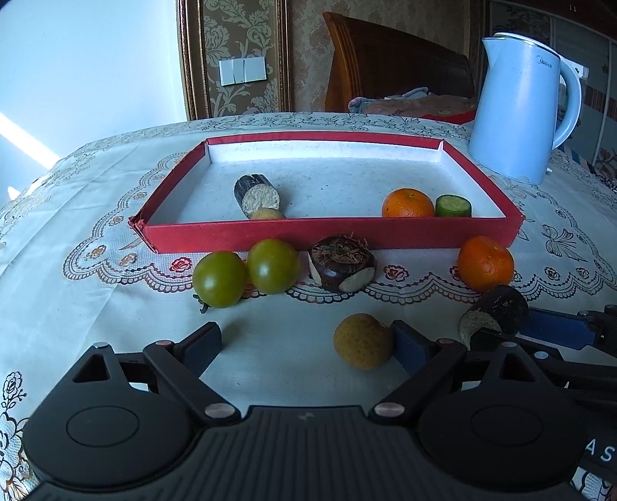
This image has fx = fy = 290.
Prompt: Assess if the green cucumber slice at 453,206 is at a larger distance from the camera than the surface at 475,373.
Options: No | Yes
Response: Yes

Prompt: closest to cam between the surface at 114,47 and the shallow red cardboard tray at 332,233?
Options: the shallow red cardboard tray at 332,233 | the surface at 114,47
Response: the shallow red cardboard tray at 332,233

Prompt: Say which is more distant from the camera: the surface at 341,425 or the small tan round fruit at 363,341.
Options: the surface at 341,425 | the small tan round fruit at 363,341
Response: the small tan round fruit at 363,341

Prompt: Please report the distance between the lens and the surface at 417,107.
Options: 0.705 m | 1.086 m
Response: 1.086 m

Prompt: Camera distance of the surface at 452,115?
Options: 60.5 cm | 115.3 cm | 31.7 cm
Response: 115.3 cm

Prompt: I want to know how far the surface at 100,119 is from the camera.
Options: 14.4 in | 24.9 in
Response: 24.9 in

